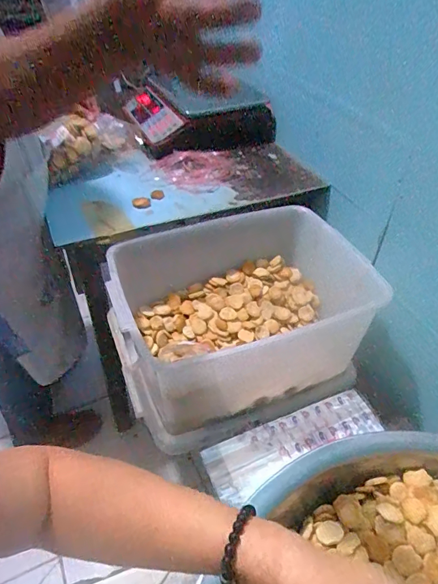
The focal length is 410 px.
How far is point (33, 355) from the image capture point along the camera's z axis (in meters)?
0.992

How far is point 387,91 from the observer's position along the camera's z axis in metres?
0.831

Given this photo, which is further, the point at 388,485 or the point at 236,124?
the point at 236,124

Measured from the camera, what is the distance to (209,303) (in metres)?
0.898

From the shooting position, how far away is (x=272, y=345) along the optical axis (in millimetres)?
640

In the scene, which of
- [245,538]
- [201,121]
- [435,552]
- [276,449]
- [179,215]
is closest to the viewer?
[245,538]

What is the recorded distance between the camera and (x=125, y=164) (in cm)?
97.0

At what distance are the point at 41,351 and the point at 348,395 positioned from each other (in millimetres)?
717

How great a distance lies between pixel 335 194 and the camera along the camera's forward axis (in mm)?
922

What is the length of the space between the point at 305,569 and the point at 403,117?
84.7 cm

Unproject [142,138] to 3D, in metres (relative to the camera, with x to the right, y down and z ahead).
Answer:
(-0.178, -0.360, 0.959)

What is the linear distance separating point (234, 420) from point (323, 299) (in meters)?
0.334

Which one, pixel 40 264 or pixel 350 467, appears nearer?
pixel 350 467

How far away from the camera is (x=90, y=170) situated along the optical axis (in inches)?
35.51

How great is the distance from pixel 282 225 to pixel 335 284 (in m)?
0.183

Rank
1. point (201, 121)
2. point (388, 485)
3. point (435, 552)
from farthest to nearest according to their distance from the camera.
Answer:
point (201, 121), point (388, 485), point (435, 552)

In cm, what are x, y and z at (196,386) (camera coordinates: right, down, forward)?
(-3.6, 15.2, 65.8)

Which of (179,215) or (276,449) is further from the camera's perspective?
(179,215)

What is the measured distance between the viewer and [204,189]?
905 millimetres

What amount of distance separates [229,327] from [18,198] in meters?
0.475

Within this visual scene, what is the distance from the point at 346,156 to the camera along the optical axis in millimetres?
919

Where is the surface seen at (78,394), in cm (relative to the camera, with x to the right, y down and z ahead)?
(-36.6, 26.6, 106.5)

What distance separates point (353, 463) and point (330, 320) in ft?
0.701
